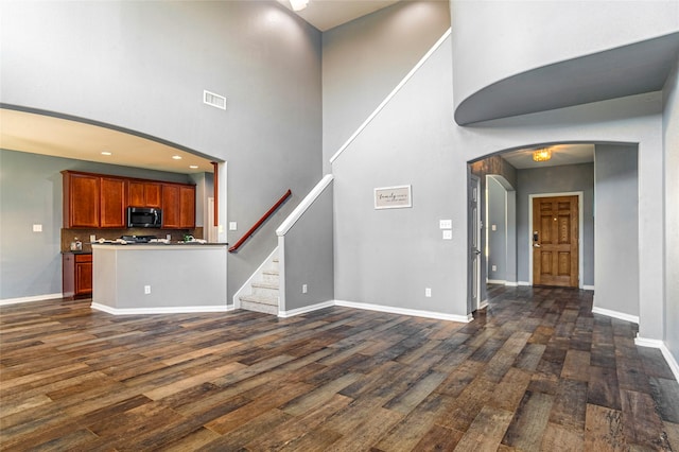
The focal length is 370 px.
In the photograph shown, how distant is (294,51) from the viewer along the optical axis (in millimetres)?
6965

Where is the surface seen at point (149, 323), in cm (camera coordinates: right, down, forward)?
(-250, 128, 481)

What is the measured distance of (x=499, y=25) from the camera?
3.28 metres

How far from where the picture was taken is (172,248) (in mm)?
5473

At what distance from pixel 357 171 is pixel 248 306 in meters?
2.72

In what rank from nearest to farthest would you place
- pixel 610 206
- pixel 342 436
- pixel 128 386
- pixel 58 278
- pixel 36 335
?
pixel 342 436 → pixel 128 386 → pixel 36 335 → pixel 610 206 → pixel 58 278

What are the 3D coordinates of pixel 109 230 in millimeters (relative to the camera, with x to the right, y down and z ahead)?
(-4908, 102, 7816)

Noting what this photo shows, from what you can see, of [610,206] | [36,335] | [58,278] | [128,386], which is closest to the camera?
[128,386]

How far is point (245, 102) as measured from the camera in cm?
606

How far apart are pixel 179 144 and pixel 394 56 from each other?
4.21 m

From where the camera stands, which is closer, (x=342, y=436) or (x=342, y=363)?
(x=342, y=436)

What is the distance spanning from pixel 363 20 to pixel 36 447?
7.67 meters

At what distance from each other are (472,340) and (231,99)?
4.94 meters

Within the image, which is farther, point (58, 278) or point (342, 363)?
point (58, 278)

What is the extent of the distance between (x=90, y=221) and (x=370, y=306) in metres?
5.80

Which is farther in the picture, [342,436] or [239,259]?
[239,259]

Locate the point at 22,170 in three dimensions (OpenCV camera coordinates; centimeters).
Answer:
(-572, -101, 661)

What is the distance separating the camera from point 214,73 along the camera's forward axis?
5.63 meters

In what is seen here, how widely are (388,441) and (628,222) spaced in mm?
4868

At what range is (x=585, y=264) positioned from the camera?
7973 millimetres

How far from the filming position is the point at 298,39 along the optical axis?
7.06 m

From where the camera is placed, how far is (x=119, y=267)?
532 cm

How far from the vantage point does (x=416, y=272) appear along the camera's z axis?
17.3 ft
